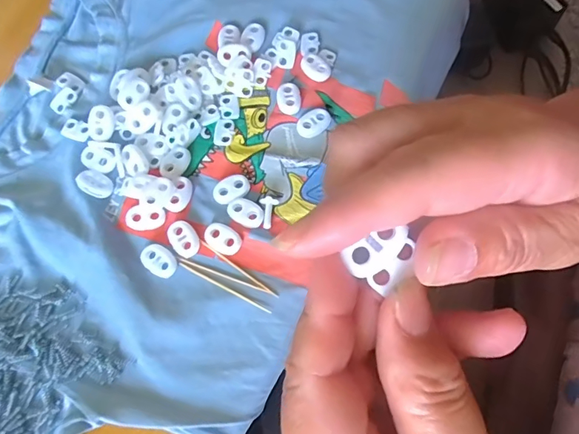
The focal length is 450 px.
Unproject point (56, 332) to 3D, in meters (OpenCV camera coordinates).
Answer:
(-0.128, 0.063, 0.250)

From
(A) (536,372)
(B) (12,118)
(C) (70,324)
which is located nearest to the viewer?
(A) (536,372)

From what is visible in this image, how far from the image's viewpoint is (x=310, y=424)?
117mm

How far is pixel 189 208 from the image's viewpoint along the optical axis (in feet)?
0.893

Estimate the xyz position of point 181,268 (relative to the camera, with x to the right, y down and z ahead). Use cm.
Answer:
(-6.2, 3.0, 26.1)

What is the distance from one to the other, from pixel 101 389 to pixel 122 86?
0.181 meters

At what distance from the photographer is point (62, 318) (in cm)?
25.2

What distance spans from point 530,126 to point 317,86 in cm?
18.8

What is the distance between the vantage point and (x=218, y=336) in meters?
0.248

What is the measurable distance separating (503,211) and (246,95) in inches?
8.14

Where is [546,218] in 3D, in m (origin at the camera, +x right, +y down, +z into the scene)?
(0.075, 0.000, 0.133)

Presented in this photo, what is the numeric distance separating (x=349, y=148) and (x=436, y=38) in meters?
0.228

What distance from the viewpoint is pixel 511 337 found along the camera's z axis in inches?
5.49

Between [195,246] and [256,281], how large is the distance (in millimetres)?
41

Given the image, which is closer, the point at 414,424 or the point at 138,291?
the point at 414,424

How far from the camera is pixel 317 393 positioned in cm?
11.8

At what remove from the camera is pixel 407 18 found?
0.316m

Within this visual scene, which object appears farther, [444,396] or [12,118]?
[12,118]

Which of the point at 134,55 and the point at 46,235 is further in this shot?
the point at 134,55

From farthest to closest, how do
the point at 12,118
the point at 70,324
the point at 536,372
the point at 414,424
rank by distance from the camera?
the point at 12,118
the point at 70,324
the point at 536,372
the point at 414,424

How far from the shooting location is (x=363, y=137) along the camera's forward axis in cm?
13.3

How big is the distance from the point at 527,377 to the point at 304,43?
0.240m

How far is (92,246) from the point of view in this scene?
0.257 meters
